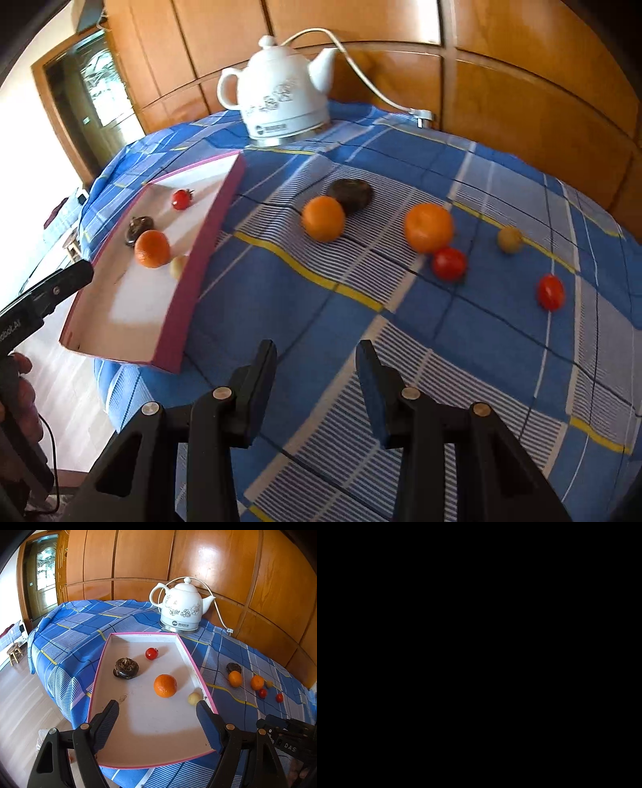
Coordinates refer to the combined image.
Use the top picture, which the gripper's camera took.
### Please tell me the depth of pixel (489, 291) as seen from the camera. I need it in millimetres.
160 mm

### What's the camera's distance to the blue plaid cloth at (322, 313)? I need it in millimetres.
168 mm

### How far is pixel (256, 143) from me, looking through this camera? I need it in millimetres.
368 mm

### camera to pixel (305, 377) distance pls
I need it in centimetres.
14.2 cm

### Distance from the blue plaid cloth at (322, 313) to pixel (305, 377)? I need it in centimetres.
4.6 cm

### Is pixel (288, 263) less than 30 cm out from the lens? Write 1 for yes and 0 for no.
1

